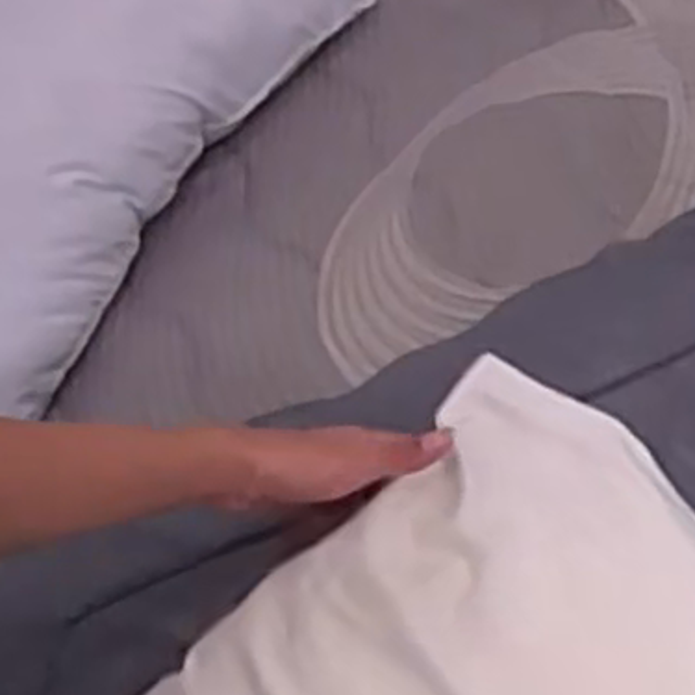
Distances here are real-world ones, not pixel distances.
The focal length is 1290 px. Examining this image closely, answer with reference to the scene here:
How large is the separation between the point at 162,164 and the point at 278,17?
0.183 m

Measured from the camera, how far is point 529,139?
126.6 centimetres

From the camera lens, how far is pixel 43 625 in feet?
2.565

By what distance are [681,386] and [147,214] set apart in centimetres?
50.7

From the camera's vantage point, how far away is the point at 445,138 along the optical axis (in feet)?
4.123

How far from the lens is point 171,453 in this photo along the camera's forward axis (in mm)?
625

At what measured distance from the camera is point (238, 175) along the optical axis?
1239 millimetres

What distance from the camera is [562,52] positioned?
1306mm

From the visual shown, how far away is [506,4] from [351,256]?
1.109 ft

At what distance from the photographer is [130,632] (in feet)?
2.581

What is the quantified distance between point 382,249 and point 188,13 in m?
0.280

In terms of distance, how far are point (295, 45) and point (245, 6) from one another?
59 millimetres

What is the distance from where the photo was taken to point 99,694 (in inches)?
30.29

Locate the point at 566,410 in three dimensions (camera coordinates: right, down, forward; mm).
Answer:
(122, 35, 723)

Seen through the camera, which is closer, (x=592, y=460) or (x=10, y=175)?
(x=592, y=460)

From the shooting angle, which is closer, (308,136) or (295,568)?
(295,568)

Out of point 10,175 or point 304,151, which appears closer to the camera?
point 10,175

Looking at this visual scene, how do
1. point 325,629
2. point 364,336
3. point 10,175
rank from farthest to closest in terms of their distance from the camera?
point 364,336, point 10,175, point 325,629

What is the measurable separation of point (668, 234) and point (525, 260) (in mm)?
270

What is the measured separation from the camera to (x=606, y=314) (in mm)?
880

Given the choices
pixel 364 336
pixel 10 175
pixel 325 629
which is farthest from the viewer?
pixel 364 336

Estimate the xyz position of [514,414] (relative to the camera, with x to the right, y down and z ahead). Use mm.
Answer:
(93, 37, 720)

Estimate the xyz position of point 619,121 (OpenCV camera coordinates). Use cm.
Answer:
(26.9, -22.4, 127.6)
